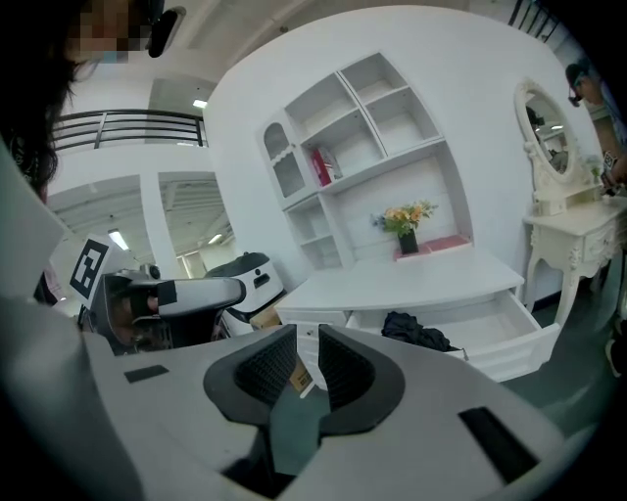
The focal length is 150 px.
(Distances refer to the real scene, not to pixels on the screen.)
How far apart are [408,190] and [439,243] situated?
14.42 inches

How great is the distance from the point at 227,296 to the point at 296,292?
0.765 m

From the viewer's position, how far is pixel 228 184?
162.6 centimetres

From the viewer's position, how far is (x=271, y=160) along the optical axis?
912 millimetres

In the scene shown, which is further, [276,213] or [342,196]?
[276,213]

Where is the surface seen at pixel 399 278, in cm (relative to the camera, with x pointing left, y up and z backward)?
(-37.2, -11.8, -57.8)

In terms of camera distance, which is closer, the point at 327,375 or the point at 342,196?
the point at 327,375

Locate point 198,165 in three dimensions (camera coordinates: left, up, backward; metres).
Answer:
(1.534, 1.149, -1.544)

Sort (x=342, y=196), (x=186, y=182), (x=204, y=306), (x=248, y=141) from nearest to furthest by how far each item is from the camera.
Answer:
(x=204, y=306) < (x=342, y=196) < (x=248, y=141) < (x=186, y=182)

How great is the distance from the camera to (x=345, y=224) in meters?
1.044

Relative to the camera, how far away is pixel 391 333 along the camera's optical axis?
39.2 centimetres

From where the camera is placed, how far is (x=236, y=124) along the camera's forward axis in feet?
4.230

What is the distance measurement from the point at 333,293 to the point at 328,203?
21.47 inches

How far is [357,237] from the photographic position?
103.3cm

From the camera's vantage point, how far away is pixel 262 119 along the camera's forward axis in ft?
3.674

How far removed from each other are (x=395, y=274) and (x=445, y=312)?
0.269 meters

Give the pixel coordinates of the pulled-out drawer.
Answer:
(519,344)

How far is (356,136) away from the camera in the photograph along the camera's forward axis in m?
0.828
